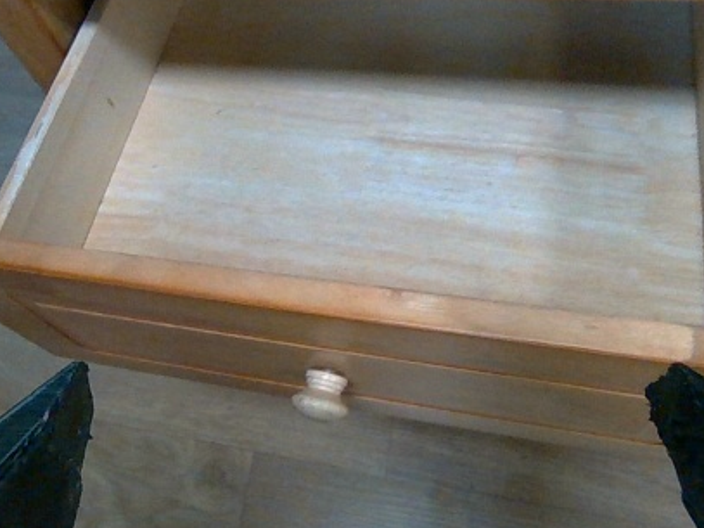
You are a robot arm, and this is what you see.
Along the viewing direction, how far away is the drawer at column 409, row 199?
0.378 m.
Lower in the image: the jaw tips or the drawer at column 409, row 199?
The jaw tips are lower in the image.
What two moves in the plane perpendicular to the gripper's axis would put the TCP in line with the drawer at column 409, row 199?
It's 0.048 m right and 0.108 m down.
